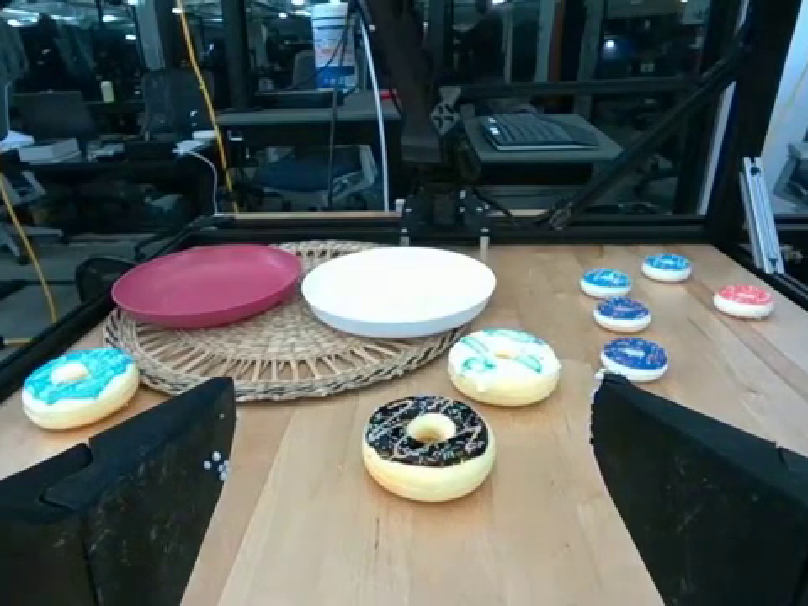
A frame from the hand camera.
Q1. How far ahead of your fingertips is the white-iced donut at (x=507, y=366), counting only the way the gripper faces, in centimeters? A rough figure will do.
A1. 27

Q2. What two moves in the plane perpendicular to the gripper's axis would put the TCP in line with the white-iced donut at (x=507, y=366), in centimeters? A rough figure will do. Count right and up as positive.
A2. [+9, -12]

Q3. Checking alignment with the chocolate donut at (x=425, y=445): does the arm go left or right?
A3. right

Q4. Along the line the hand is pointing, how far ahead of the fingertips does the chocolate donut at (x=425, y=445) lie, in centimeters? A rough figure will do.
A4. 18

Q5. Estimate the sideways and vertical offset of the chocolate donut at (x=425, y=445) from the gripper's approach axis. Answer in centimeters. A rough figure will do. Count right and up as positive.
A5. [+2, -13]

